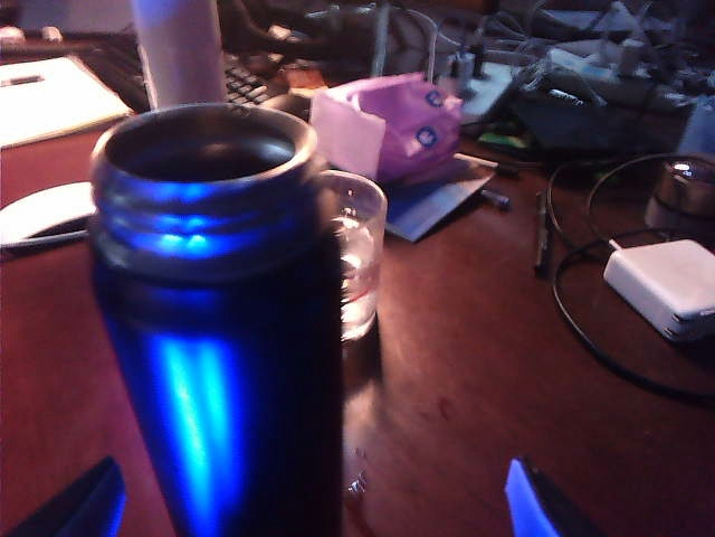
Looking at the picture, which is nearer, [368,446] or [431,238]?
[368,446]

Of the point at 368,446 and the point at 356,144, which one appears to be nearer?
the point at 368,446

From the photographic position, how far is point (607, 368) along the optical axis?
327 mm

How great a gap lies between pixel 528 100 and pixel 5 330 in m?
0.597

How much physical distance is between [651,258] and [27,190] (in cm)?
55.1

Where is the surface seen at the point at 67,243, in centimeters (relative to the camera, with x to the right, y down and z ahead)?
(-24.7, -2.0, 42.7)

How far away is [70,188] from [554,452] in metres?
0.468

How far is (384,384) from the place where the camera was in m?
0.311

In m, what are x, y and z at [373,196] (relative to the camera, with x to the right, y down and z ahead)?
(0.006, -0.044, 0.319)

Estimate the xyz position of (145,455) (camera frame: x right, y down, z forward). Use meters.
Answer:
(-0.114, 0.099, 0.268)

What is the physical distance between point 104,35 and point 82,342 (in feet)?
2.550

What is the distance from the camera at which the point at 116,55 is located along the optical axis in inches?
30.99

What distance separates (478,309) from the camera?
1.219 ft

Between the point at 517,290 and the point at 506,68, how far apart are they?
1.634 feet

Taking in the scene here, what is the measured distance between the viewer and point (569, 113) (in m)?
0.611

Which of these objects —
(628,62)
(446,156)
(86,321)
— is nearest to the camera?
(86,321)

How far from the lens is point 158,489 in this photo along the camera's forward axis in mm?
253

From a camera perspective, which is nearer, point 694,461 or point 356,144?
point 694,461

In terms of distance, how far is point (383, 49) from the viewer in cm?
77.8

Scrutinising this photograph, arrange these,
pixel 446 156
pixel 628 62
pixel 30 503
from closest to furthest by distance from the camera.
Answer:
pixel 30 503 → pixel 446 156 → pixel 628 62

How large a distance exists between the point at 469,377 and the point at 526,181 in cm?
29.5

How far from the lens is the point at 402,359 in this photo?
32.8 cm

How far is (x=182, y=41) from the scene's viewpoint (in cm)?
42.4
